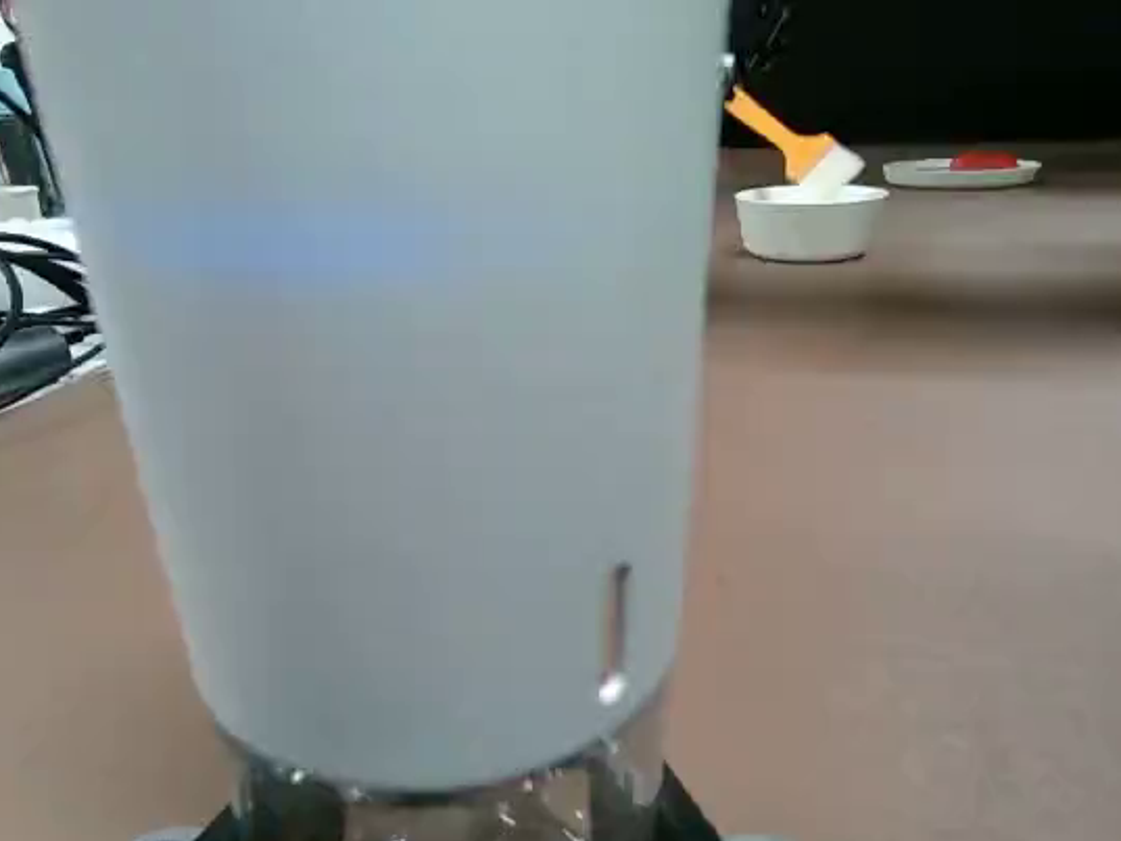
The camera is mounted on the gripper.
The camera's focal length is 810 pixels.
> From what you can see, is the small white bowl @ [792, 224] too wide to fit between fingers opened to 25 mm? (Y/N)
Y
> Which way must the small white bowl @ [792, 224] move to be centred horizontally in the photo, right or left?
left
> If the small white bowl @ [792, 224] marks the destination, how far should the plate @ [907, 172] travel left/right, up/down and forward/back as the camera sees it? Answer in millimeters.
left 289 mm / down 216 mm / back 412 mm
